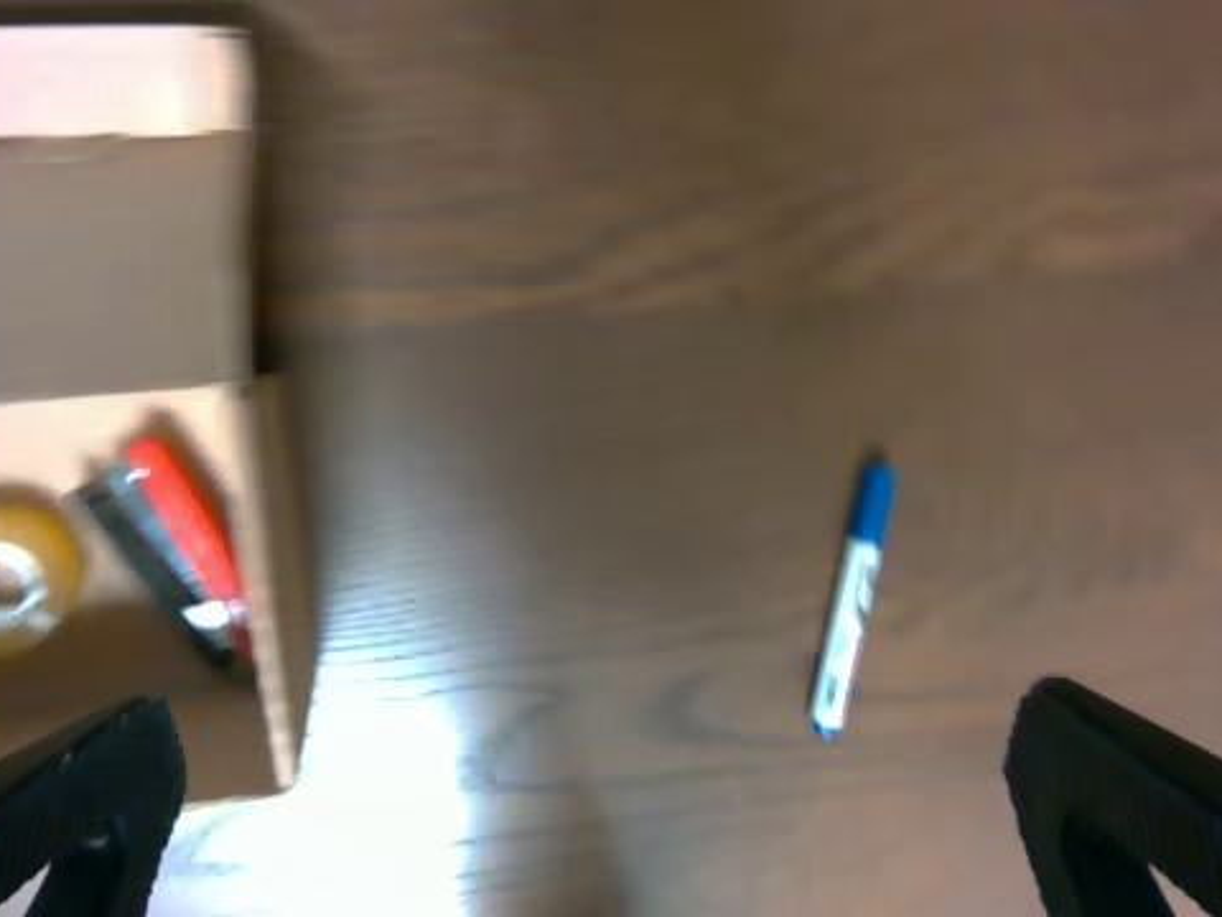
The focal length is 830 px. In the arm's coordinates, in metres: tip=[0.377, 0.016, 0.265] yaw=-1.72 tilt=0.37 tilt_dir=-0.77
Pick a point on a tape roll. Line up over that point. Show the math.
Tape roll: pixel (3, 564)
Where the gripper would land: (435, 452)
Gap right in the image ≈ -0.175 m
Gap up in the image ≈ -0.042 m
Image right, in the arm's axes = (cos(yaw), sin(yaw)) = (cos(-1.72), sin(-1.72)) = (-0.149, -0.989)
Image up, in the arm's axes = (-sin(yaw), cos(yaw)) = (0.989, -0.149)
Move = gap right × image right + gap up × image up = -0.175 × (-0.149, -0.989) + (-0.042) × (0.989, -0.149) = (-0.015, 0.179) m
Goal = tip + move = (0.377, 0.016) + (-0.015, 0.179) = (0.362, 0.195) m
Length of the move = √((-0.015)² + 0.179²) = 0.180 m
Lined up before the move (within 0.02 m)? 0.180 ≥ 0.02, so no
